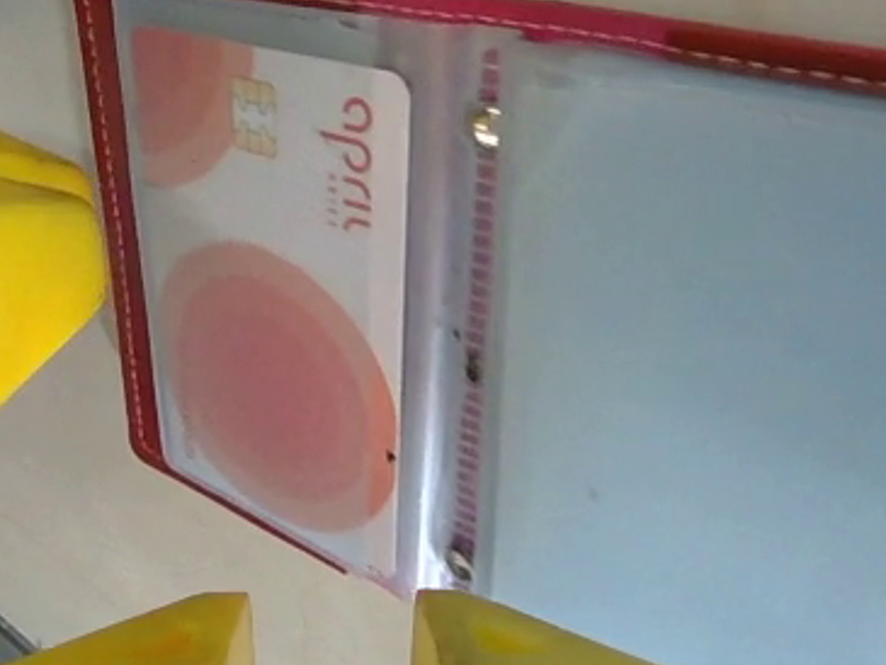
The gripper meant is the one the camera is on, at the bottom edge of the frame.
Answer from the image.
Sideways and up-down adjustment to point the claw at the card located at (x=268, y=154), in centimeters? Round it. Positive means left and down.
1, -3
